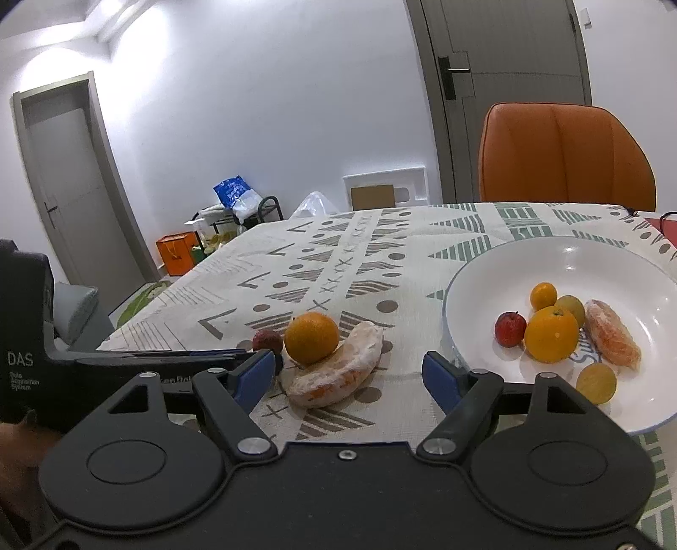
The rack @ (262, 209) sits 73.3 inches from the camera.
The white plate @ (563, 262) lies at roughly 9.1 inches from the camera.
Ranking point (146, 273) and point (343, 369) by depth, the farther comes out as point (146, 273).
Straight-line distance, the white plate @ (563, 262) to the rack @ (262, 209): 72.0 inches.
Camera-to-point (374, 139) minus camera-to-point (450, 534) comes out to 60.0 inches.
